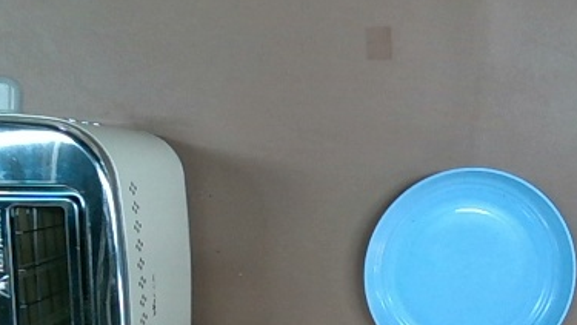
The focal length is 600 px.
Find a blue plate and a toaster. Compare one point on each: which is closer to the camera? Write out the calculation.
Blue plate: pixel (471, 253), depth ~ 56.6 cm
Toaster: pixel (74, 204), depth ~ 37.5 cm
Comparison: 37.5 < 56.6
Answer: toaster
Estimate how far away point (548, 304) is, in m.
0.57
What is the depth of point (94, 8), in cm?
52.9
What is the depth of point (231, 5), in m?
0.53
